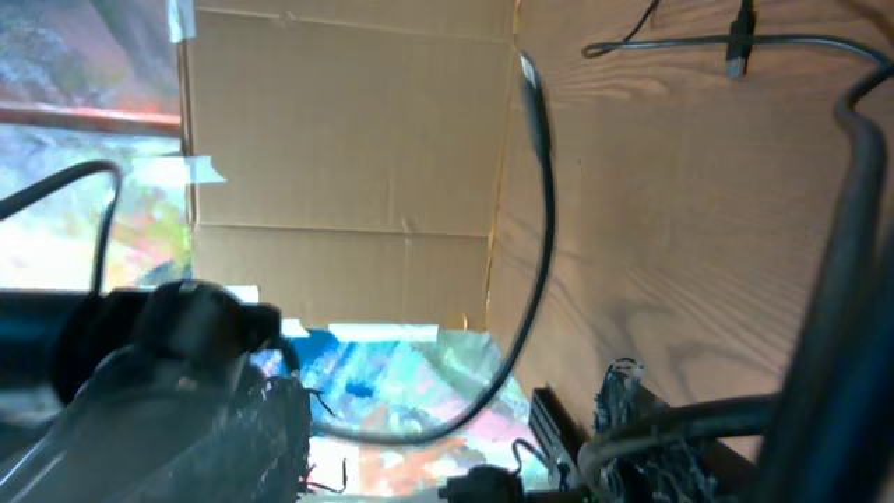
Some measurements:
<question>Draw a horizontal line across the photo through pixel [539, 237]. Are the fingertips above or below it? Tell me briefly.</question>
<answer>The fingertips appear below pixel [539, 237] in the photo.</answer>
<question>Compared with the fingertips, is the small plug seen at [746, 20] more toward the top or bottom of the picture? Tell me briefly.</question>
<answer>The small plug seen at [746, 20] is nearer the top of the picture than the fingertips.</answer>
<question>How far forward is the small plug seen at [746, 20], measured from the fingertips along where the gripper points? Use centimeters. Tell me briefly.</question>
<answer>The small plug seen at [746, 20]: 27.7 centimeters.</answer>
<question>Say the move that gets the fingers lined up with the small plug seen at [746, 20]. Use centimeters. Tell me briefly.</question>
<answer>20.8 centimeters right and 8.7 centimeters up.</answer>
